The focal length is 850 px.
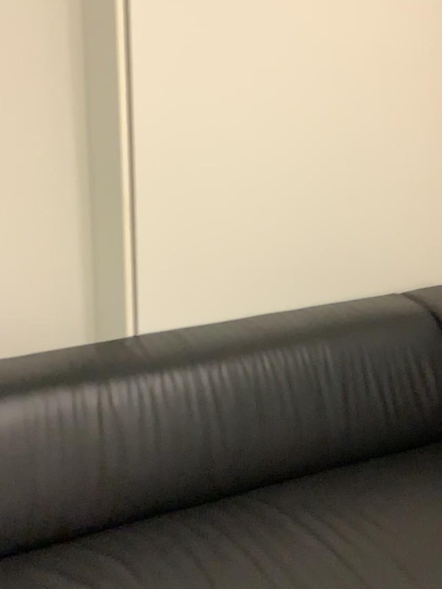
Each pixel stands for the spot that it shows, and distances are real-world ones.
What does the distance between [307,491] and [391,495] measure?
0.62 feet

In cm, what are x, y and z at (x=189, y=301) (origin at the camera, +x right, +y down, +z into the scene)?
(-8, 2, 213)

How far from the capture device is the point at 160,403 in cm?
188

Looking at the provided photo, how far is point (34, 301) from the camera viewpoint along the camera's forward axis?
2.22 meters

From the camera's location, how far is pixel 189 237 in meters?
2.07

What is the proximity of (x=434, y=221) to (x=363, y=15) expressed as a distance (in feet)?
2.08

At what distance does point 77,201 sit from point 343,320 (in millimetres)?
746

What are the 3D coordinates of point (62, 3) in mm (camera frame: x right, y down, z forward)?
(-380, -694, 1989)

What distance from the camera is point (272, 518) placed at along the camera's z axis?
71.9 inches

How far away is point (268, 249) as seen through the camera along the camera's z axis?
2181 mm

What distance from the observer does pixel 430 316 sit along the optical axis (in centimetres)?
226

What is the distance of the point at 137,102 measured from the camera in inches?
74.7

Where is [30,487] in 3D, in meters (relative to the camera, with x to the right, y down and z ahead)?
(-0.39, 0.39, 1.75)

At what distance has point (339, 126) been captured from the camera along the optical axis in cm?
216

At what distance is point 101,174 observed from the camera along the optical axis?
2.16 m
